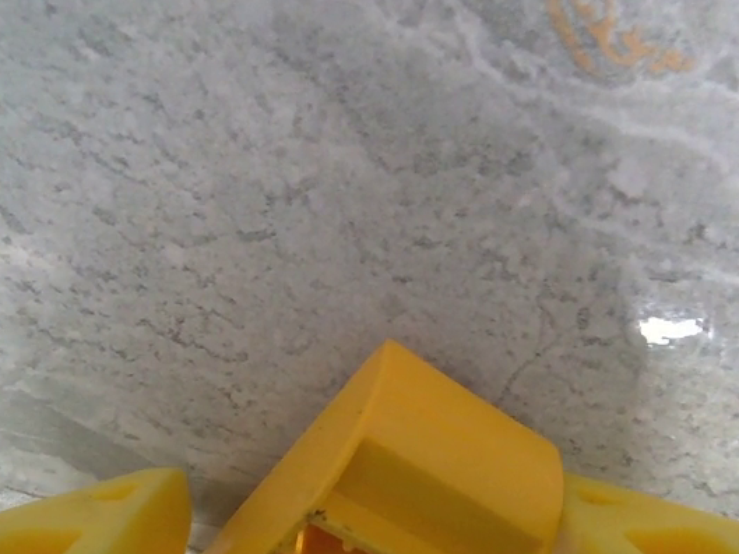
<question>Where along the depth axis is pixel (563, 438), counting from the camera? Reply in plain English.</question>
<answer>Pixel (563, 438) is at a depth of 8.7 centimeters.</answer>
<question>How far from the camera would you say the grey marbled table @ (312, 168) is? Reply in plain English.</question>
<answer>The depth of the grey marbled table @ (312, 168) is 7.1 centimeters.</answer>
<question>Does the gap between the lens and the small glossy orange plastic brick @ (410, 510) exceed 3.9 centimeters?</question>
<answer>Yes.</answer>
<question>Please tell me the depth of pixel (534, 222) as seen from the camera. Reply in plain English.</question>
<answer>The image puts pixel (534, 222) at a depth of 7.3 centimeters.</answer>
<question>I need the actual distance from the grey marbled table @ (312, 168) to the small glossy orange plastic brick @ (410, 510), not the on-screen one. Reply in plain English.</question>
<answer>From the grey marbled table @ (312, 168) to the small glossy orange plastic brick @ (410, 510) it is 4.4 centimeters.</answer>
